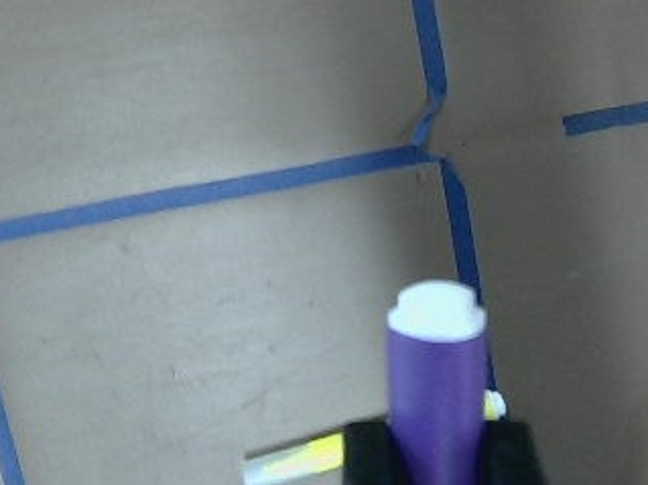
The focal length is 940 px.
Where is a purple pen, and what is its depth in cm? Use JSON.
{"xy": [437, 321], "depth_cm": 14.4}
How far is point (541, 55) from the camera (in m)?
0.440
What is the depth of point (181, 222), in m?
0.448
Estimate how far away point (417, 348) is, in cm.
14.4
